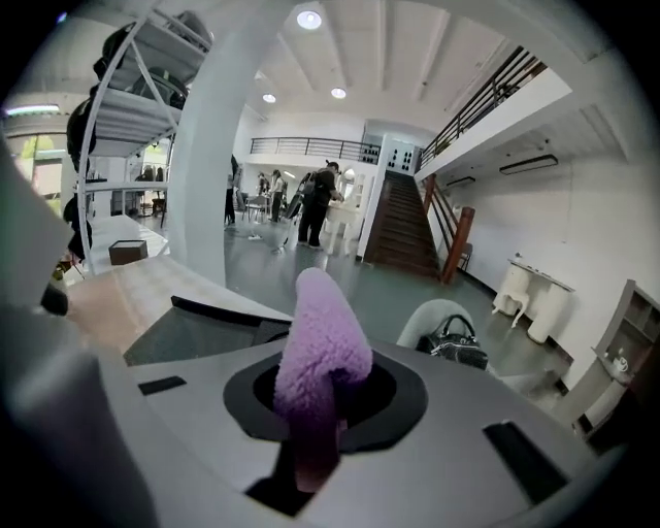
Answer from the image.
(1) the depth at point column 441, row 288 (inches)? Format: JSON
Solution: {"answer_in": 78.9}
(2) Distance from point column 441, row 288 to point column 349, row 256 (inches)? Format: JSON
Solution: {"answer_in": 59.8}
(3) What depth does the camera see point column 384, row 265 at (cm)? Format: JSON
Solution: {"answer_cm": 242.2}
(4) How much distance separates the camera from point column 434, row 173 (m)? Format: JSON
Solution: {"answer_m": 3.195}
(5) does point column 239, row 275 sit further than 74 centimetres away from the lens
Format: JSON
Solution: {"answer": true}
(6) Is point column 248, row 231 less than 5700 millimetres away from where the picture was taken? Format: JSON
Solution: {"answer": true}
